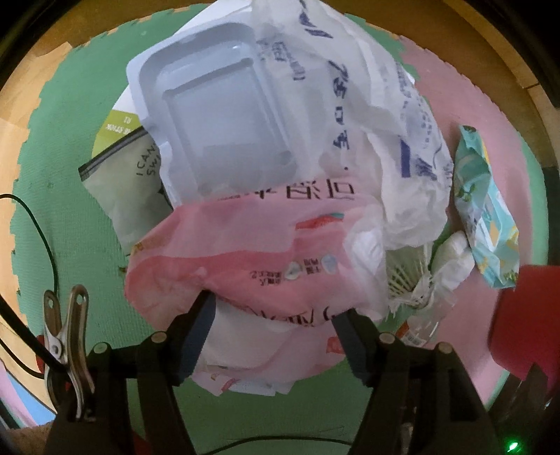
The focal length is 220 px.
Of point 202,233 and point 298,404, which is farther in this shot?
point 298,404

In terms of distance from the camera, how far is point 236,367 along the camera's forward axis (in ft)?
0.389

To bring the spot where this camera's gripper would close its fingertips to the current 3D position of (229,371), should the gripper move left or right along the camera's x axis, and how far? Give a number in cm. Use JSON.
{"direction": "left", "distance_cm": 2.8}

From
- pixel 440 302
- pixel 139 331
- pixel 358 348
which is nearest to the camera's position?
pixel 358 348

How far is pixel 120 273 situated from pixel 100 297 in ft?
0.129

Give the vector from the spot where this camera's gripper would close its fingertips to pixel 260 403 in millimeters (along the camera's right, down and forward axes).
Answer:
(-10, 125, 32)

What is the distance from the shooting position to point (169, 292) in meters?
0.101

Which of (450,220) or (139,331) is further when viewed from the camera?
(450,220)

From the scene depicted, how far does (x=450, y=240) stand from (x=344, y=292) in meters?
0.180

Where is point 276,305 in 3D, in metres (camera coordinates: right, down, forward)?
(0.002, 0.028, 0.088)

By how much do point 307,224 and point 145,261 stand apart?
82 millimetres

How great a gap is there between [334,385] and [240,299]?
161mm

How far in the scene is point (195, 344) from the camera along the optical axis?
3.12 inches

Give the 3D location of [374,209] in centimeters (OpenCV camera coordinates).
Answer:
(4.6, -1.3, 8.8)

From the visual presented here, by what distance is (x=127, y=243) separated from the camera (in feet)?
0.382

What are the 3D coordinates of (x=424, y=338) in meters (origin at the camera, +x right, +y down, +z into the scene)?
(0.174, 0.113, 0.177)

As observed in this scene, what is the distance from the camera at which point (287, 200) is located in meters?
0.089

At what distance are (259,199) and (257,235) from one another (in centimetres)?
1.6

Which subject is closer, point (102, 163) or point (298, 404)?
point (102, 163)

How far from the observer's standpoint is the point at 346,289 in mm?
86

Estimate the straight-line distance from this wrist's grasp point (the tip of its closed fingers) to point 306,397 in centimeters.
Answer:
13.1

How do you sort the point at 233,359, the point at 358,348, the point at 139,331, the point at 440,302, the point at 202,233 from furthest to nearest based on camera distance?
the point at 440,302, the point at 139,331, the point at 233,359, the point at 202,233, the point at 358,348

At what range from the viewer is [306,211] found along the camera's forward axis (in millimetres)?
87

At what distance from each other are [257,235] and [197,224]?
0.029 metres

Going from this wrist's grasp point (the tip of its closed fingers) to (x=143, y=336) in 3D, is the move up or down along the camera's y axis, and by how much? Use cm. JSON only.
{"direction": "down", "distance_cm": 5.2}

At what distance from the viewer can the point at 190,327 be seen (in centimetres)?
7.9

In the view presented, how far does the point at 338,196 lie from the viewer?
0.088m
